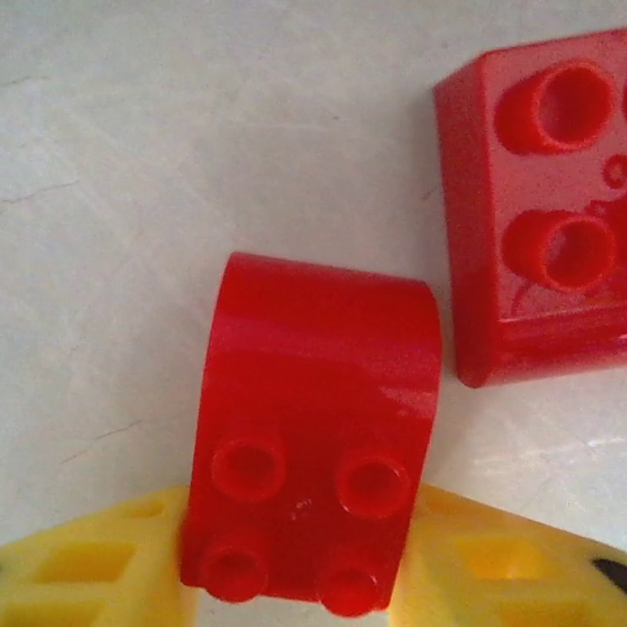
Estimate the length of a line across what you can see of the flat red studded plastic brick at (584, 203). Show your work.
Real span ~ 4.1 cm
Edge pixels: (571, 36), (598, 366)
Apparent span = sqrt((598 - 571)**2 + (366 - 36)**2) = 331 px
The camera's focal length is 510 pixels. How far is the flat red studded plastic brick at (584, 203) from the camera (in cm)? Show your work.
Distance = focal length * real span / apparent span = 510 * 4.1 / 331 = 6.3 cm
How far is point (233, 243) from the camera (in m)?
0.08
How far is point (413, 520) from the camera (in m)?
0.07
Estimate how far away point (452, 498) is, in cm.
8.1
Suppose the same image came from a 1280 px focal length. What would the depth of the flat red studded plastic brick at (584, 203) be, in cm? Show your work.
Distance = focal length * real span / apparent span = 1280 * 4.1 / 331 = 15.9 cm
